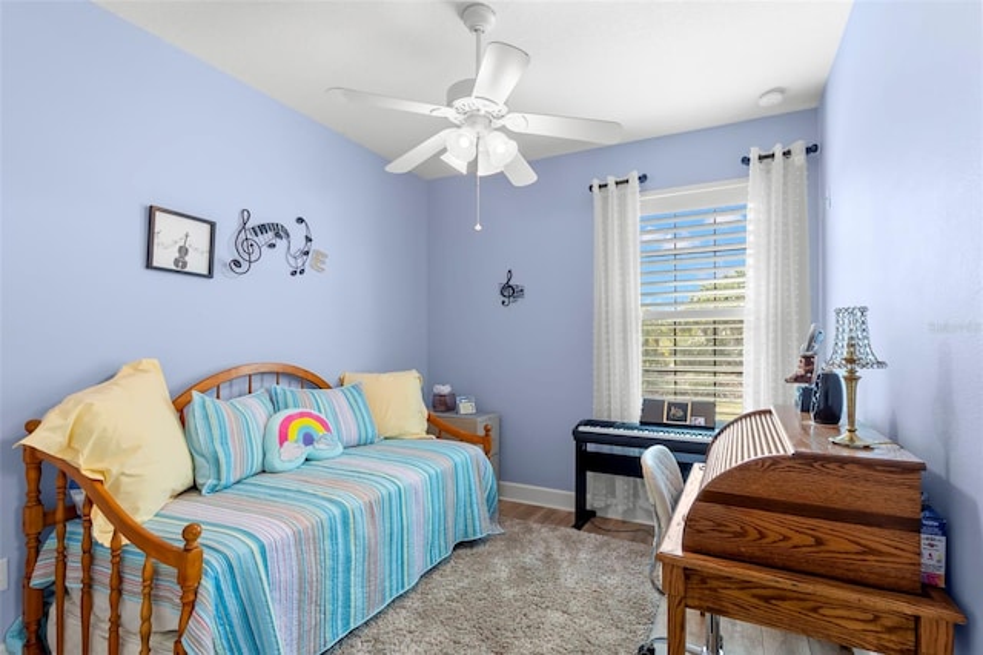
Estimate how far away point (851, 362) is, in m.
1.344
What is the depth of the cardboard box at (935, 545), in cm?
108.7
